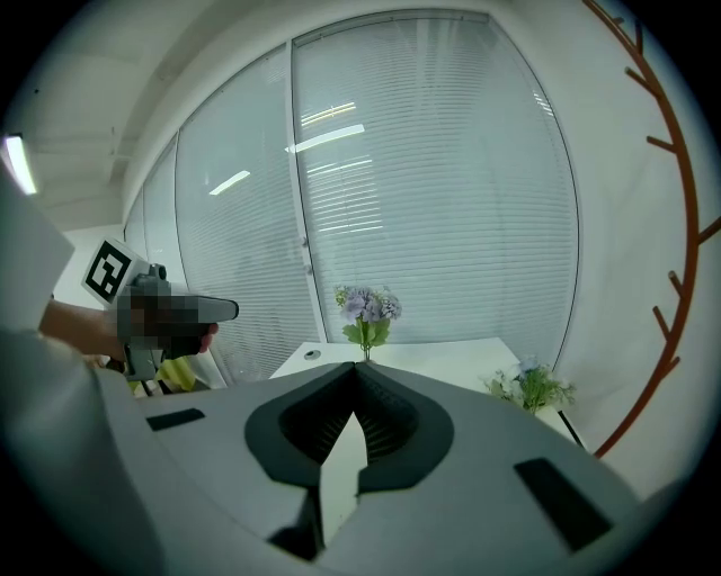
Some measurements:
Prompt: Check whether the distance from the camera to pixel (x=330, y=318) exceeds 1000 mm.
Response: no

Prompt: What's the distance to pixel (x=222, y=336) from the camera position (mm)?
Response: Approximately 955 mm.

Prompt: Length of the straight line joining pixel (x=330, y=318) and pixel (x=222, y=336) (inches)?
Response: They're about 35.1 in apart.

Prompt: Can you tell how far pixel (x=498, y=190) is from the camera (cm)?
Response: The camera is 42.7 cm from pixel (x=498, y=190).

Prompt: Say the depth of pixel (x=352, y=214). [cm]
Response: Estimated at 57.0 cm.

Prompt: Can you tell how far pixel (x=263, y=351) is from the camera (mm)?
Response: I'd estimate 859 mm.

